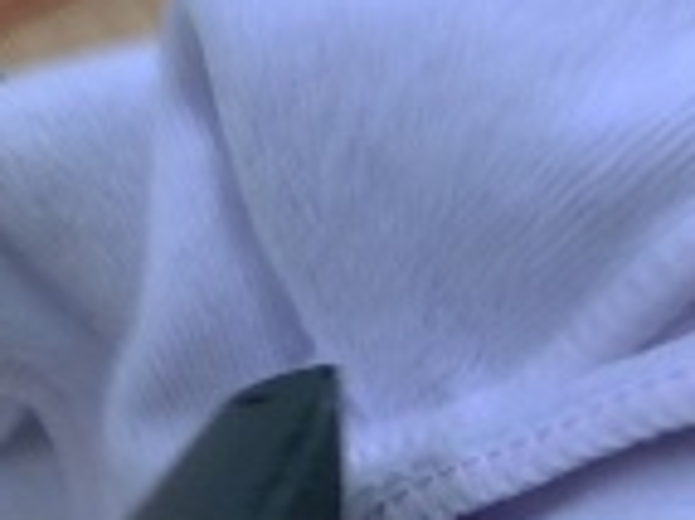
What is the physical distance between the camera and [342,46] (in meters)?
0.115

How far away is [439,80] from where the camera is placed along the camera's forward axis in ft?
0.358

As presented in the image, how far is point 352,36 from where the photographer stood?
0.377ft

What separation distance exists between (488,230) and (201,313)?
4.0 centimetres

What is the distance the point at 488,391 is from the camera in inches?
3.96

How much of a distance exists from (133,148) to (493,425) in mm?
75

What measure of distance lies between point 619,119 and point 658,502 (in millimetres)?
37

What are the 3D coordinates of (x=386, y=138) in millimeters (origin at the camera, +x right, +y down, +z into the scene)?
(4, -12, 111)

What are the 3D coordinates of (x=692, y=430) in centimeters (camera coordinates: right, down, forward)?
(2.8, 1.4, 8.2)

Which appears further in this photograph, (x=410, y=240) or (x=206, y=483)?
(x=410, y=240)

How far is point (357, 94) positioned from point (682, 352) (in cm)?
4.6

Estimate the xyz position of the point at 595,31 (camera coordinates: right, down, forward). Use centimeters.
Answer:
(2.5, -2.3, 10.8)

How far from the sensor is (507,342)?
10.2 cm

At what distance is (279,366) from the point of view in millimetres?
126

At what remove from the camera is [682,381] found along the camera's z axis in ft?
0.263

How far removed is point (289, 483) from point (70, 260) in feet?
0.247

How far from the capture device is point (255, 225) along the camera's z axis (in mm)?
124

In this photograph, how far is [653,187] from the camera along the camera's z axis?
0.094m
